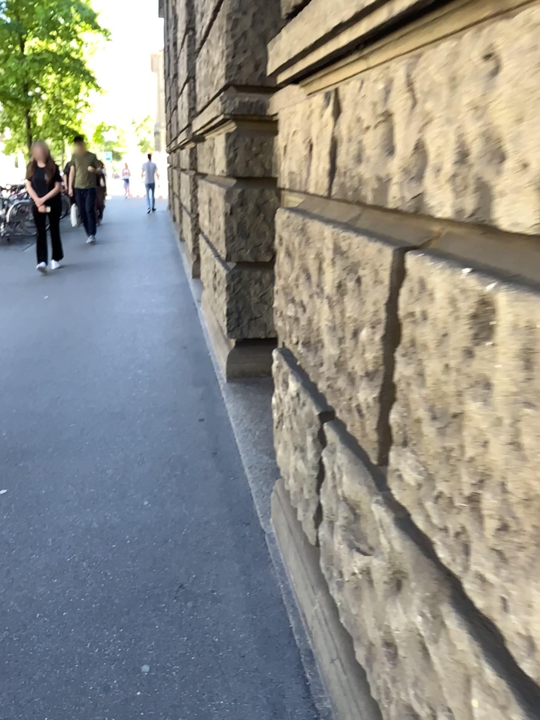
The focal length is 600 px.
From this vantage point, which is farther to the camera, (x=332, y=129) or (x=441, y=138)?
(x=332, y=129)

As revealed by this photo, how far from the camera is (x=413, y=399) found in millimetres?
1011

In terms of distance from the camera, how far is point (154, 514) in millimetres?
2510

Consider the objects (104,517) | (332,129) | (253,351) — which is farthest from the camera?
(253,351)

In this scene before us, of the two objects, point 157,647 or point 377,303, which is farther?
point 157,647

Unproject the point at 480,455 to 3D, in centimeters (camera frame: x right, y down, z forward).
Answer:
(28, 13, 81)

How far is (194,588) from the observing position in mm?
2078

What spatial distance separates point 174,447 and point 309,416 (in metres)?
1.51

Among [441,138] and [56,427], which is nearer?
[441,138]

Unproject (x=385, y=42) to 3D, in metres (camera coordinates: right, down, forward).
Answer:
(0.23, -0.64, 1.22)

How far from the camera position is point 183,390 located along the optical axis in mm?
3924

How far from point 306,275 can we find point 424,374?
0.82 metres

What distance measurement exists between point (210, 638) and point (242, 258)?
2514mm

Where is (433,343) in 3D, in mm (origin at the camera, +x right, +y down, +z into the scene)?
(250, -23, 929)

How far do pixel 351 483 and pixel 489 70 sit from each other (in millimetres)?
910

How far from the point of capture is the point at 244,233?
12.5ft

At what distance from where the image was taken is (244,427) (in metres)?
3.34

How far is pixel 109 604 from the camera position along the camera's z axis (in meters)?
1.99

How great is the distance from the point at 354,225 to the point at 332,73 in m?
0.38

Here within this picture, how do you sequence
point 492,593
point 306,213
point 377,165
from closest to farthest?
point 492,593, point 377,165, point 306,213

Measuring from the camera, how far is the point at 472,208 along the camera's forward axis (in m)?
0.81

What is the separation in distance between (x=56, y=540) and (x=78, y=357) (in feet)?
7.95

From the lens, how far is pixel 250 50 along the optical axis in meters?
3.45
